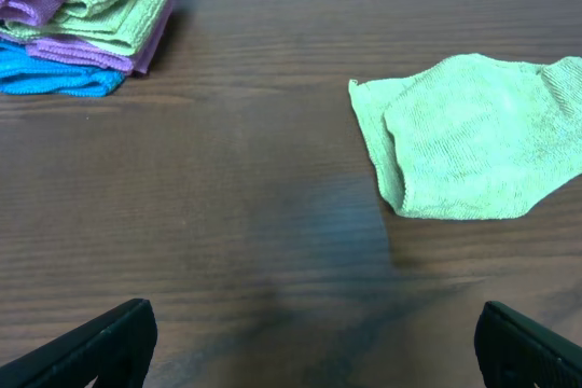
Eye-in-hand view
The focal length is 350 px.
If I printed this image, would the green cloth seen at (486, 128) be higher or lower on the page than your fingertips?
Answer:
higher
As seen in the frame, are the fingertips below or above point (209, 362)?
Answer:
above
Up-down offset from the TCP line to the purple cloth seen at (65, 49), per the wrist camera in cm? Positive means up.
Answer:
+5.7
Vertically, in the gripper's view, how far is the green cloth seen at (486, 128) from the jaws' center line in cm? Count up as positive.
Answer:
+0.6
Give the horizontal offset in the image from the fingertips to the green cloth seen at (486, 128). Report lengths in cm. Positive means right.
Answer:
+12.4
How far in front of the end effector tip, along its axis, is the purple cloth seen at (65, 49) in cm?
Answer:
20.8
